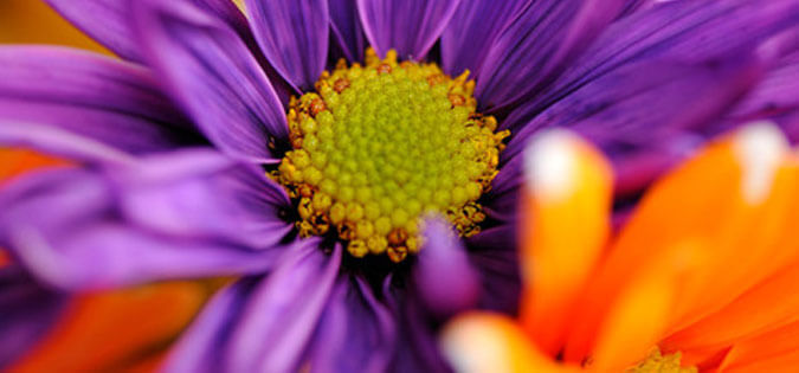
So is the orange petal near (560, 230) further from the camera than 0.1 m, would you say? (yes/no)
No.
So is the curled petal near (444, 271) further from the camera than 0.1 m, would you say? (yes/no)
No.
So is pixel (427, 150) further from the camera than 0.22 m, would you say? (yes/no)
No.
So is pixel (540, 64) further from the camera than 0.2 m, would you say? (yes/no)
No.
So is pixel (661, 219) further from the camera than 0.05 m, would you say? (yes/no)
Yes.
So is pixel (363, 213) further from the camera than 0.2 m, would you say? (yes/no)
No.
